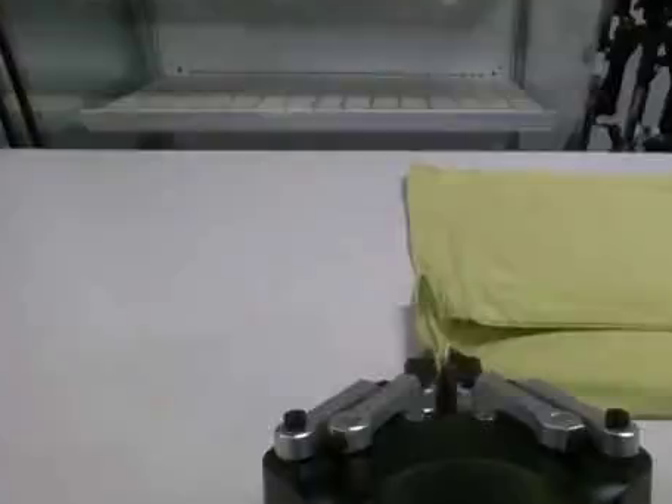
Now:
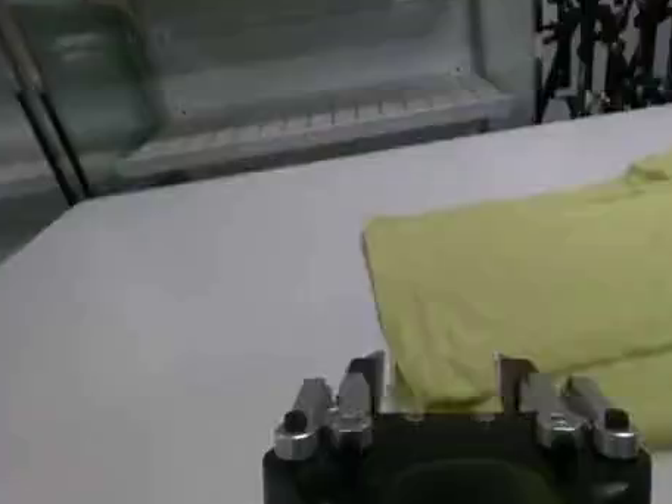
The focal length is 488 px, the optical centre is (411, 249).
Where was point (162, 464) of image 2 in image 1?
out of view
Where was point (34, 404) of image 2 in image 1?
out of view
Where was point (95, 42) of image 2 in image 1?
out of view
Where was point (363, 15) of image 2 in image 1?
out of view
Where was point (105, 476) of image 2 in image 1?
out of view
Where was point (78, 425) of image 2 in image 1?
out of view
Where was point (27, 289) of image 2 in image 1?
out of view
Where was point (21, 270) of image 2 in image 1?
out of view
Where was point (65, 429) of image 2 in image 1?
out of view
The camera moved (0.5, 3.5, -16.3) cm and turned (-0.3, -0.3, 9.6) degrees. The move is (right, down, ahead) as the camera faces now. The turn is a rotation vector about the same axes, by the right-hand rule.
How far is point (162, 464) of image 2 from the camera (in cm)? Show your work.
Same point in image 1: out of view, so can't triangulate
Estimated depth ≈ 25.4 cm
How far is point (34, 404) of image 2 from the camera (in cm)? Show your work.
Same point in image 1: out of view, so can't triangulate
Estimated depth ≈ 30.9 cm
